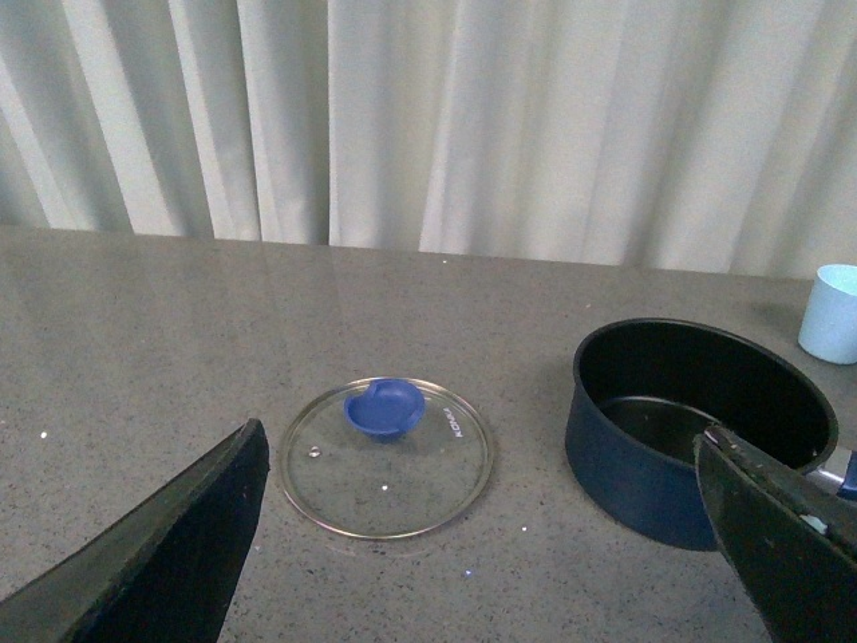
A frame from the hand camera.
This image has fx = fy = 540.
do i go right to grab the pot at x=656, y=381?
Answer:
Yes.
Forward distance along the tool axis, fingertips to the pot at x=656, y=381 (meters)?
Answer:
0.305
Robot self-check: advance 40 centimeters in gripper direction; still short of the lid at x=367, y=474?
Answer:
No.
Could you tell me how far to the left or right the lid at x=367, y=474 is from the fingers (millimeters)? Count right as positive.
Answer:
-54
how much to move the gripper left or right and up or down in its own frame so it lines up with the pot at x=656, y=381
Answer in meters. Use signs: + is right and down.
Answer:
0.193, 0.204
